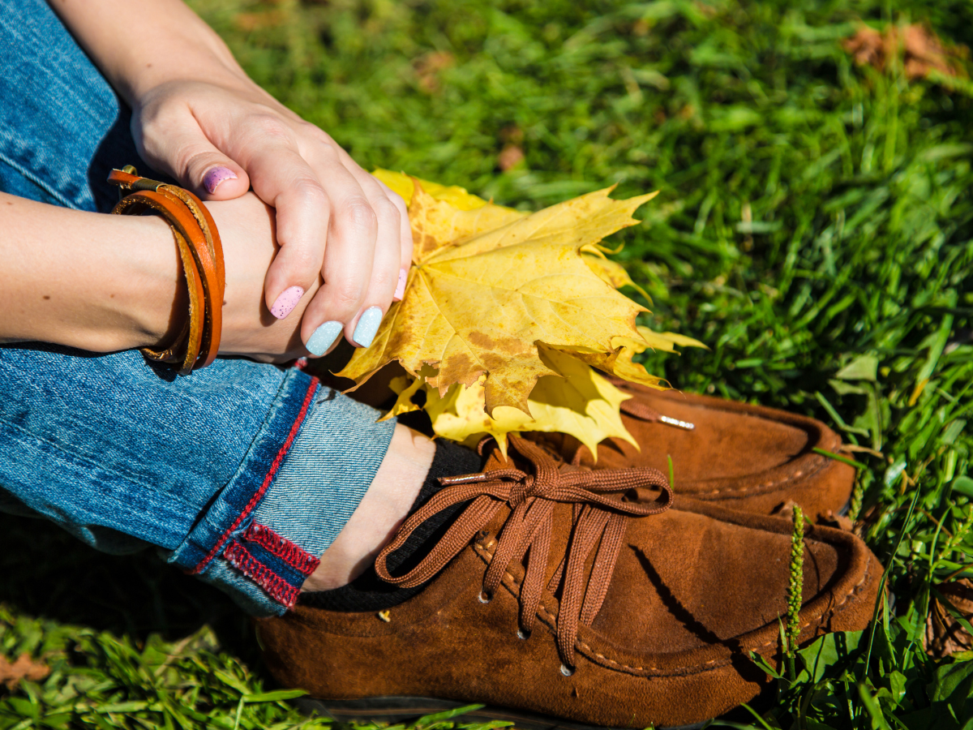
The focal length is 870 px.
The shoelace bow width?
about 5.1 in
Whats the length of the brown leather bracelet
about 2.9 in
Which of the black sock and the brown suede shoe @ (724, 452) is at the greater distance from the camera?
the brown suede shoe
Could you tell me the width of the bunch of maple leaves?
about 5.1 in
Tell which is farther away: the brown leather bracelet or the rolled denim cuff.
the rolled denim cuff
